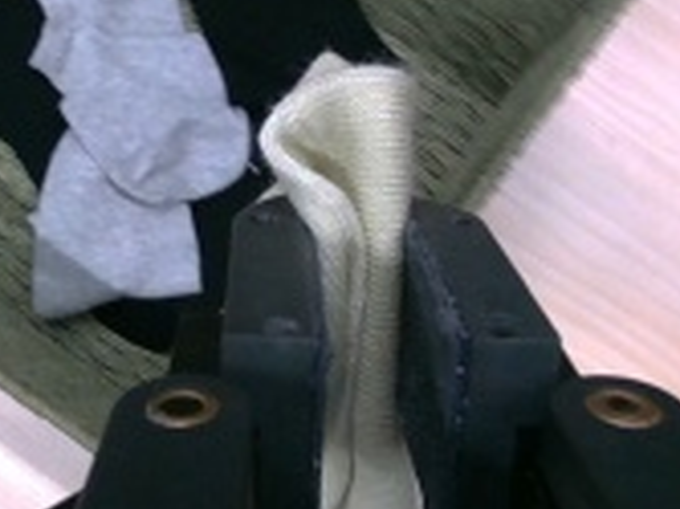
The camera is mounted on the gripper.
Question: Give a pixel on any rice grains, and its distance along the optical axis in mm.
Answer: I don't see the rice grains anywhere in the frame.

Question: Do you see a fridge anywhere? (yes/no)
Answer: no

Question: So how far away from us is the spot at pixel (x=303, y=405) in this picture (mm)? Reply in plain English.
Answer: The camera's distance to the spot at pixel (x=303, y=405) comes out to 80 mm.

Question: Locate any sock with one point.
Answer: (x=352, y=319)

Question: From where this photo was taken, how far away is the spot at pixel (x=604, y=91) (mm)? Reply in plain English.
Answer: Measured from the camera, the spot at pixel (x=604, y=91) is 438 mm away.

